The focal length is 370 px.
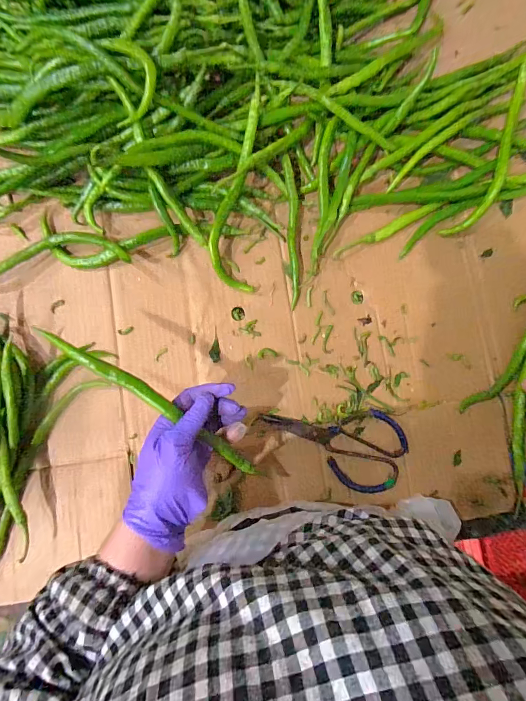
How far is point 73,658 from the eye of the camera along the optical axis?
26.9 centimetres

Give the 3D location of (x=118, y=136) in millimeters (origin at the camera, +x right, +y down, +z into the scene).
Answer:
(-182, -270, 472)

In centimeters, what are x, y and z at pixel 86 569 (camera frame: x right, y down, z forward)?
(-14.2, 17.6, 30.1)

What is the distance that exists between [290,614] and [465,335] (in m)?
0.434

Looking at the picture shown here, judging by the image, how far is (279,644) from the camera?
7.80 inches

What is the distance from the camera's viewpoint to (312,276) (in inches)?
19.85

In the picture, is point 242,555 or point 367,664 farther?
point 242,555

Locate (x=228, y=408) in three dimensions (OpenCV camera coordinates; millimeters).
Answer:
(-33, 56, 363)

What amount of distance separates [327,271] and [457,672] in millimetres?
423

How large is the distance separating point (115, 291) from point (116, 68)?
24.7cm

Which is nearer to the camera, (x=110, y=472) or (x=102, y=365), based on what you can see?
(x=102, y=365)

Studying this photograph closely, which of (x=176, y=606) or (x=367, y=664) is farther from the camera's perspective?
(x=176, y=606)

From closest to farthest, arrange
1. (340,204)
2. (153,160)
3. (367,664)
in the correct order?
(367,664)
(153,160)
(340,204)

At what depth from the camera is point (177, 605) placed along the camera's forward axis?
24.8 cm

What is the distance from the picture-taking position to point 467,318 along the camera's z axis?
513 millimetres

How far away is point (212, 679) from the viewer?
0.187 metres

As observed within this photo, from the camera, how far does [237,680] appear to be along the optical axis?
18.5 centimetres

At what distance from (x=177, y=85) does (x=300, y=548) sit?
0.531 metres

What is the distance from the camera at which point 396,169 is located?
0.515m

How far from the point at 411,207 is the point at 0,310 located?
56.2 cm

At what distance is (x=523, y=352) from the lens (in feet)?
1.636

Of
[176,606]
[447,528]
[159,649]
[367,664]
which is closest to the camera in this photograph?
[367,664]
